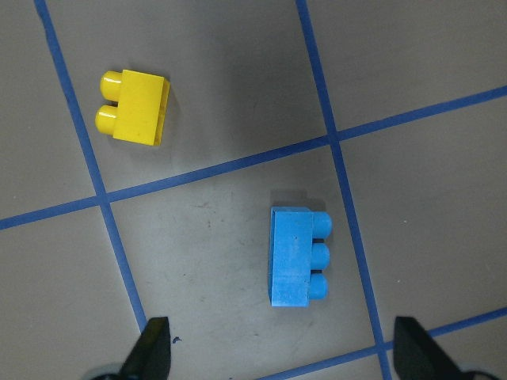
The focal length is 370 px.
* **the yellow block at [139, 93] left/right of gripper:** left
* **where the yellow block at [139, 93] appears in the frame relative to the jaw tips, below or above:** above
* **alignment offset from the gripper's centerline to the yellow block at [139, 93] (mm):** 112 left, then 125 up
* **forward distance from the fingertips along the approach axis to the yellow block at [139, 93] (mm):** 169
